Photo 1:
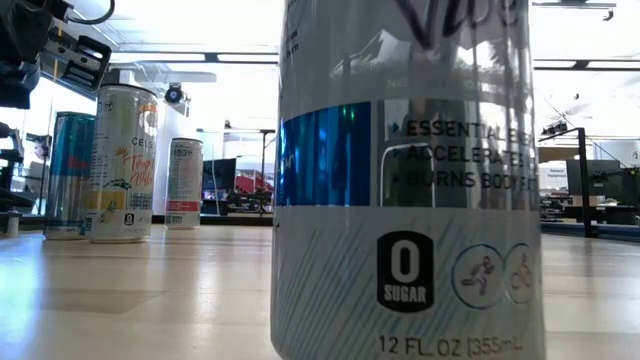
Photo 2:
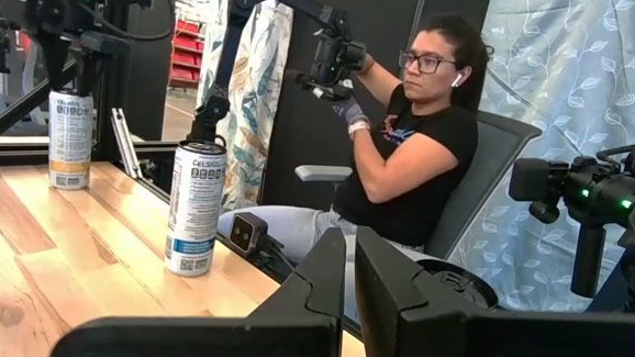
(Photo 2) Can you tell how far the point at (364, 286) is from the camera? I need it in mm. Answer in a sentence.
The depth is 86 millimeters.
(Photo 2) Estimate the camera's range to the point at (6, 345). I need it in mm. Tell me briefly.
Looks like 286 millimeters.
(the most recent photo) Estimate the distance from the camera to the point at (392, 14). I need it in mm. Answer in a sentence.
The depth is 1248 millimeters.
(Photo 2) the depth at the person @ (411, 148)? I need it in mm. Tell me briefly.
About 811 millimeters.
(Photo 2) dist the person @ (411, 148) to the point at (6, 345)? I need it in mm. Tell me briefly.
roughly 733 millimeters
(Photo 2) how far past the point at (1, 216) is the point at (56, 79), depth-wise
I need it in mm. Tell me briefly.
Something like 81 millimeters.
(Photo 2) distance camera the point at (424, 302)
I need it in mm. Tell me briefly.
Looks like 62 millimeters.
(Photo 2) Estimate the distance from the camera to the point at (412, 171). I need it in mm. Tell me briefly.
805 millimeters from the camera.
